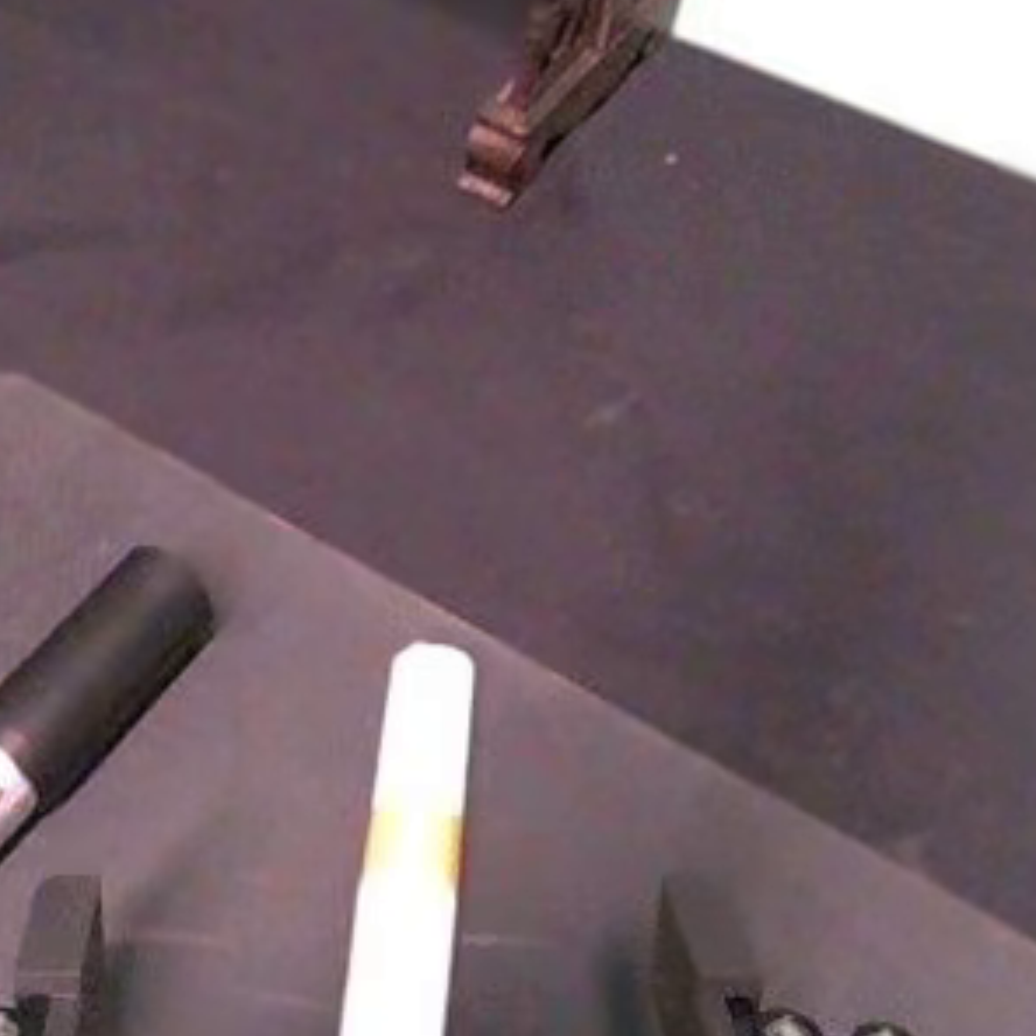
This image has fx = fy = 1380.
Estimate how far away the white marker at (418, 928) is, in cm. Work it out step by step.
Physical span ~ 1.5 cm
Endpoints: (351, 919), (455, 933)
Span in pixels = sqrt((455 - 351)**2 + (933 - 919)**2) = 105 px
Distance from the camera = focal length * physical span / span in pixels = 1380 * 1.5 / 105 = 19.7 cm
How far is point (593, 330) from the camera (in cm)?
30.7
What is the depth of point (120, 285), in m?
0.307
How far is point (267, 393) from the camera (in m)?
0.289
